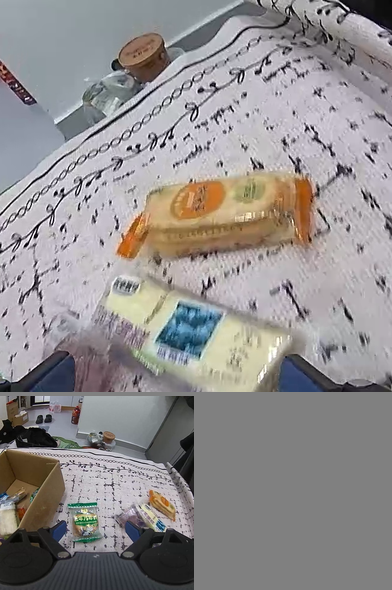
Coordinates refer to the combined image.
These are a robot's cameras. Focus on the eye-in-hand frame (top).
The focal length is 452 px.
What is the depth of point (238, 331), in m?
0.187
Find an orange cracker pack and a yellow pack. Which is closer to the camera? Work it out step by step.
Orange cracker pack: at (222, 213), depth ≈ 21.8 cm
Yellow pack: at (199, 337), depth ≈ 19.5 cm
Depths: 19.5 < 21.8
Closer: yellow pack
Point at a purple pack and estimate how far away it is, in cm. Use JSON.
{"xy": [90, 367], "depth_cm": 22.3}
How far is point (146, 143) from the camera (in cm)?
32.8
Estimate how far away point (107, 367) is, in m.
0.243
